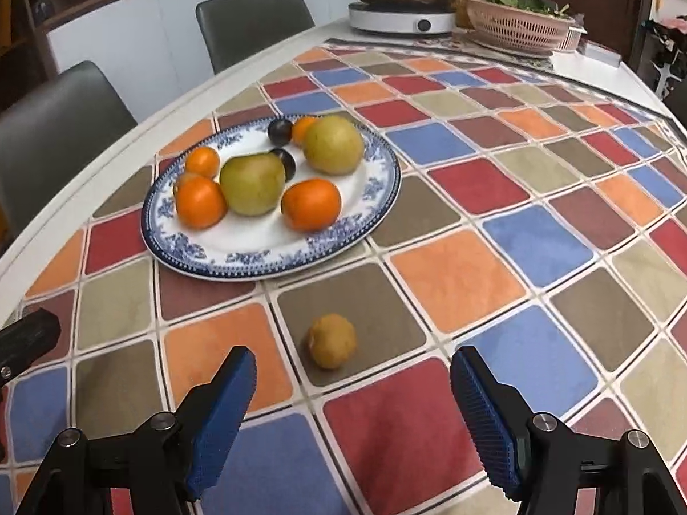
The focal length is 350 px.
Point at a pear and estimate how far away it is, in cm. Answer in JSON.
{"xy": [251, 181], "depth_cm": 23.2}
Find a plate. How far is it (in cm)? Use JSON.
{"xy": [245, 248], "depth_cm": 23.5}
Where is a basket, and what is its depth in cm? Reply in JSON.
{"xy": [508, 27], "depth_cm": 51.1}
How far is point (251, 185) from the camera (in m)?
0.233
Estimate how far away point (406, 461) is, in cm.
14.4
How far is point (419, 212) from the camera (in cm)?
25.9
